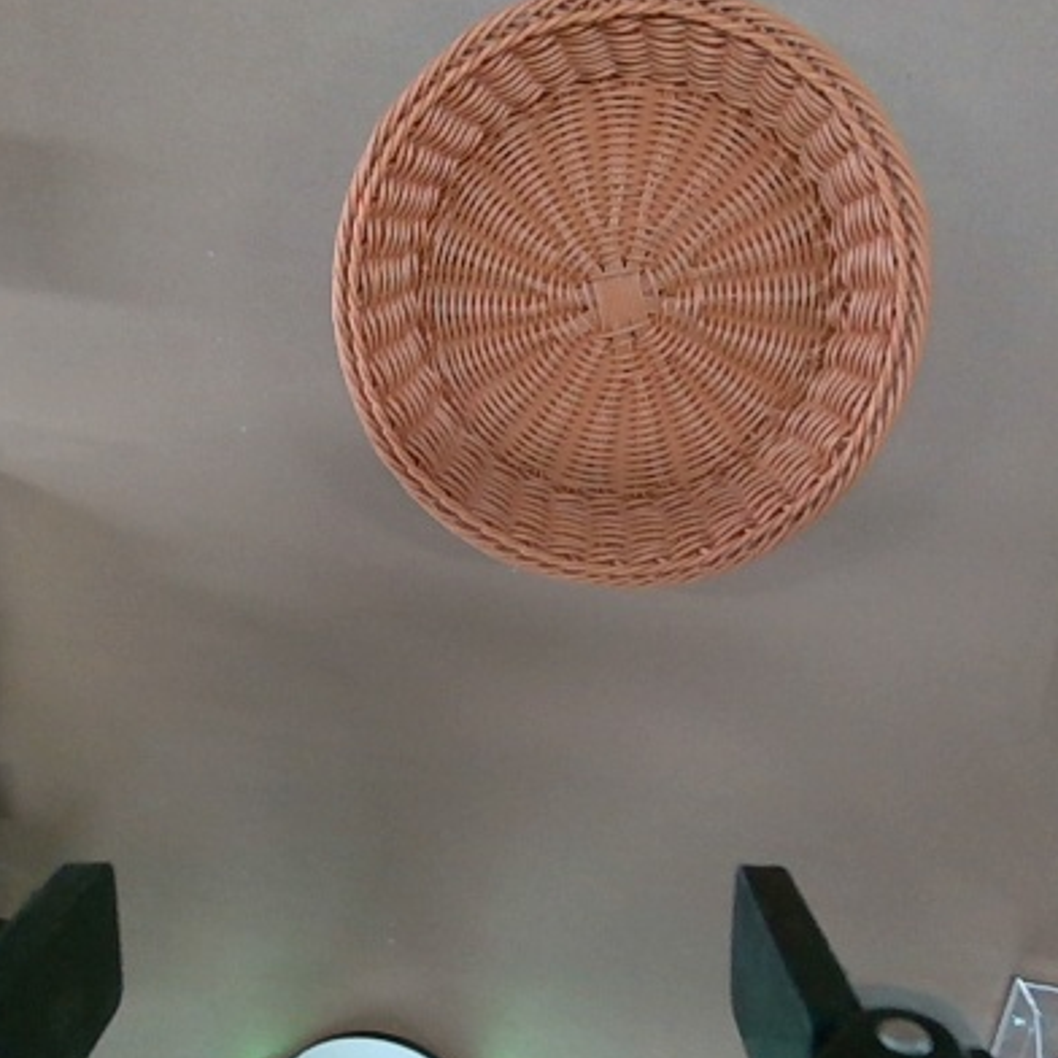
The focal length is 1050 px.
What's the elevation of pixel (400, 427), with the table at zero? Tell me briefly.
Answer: Pixel (400, 427) is 1.9 in above the table.
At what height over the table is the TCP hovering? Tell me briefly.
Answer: The tool tip's height over the table is 17.7 in.
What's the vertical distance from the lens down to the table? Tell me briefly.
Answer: The lens's height over the table is 23.1 in.
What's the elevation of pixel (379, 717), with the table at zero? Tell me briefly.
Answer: Measured up from the table, pixel (379, 717) is at 0.0 in.
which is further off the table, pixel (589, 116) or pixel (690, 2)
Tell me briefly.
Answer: Of pixel (589, 116) and pixel (690, 2), pixel (690, 2) is higher.
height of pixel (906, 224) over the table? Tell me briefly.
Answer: Relative to the table, the height of pixel (906, 224) is 2.3 in.
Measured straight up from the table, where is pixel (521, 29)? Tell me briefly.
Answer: Measured up from the table, pixel (521, 29) is at 2.3 in.
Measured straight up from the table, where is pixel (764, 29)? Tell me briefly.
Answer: Measured up from the table, pixel (764, 29) is at 2.2 in.
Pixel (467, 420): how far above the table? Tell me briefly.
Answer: Measured up from the table, pixel (467, 420) is at 0.7 in.
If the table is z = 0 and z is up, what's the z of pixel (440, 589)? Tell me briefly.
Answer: Relative to the table, the height of pixel (440, 589) is 0.0 in.
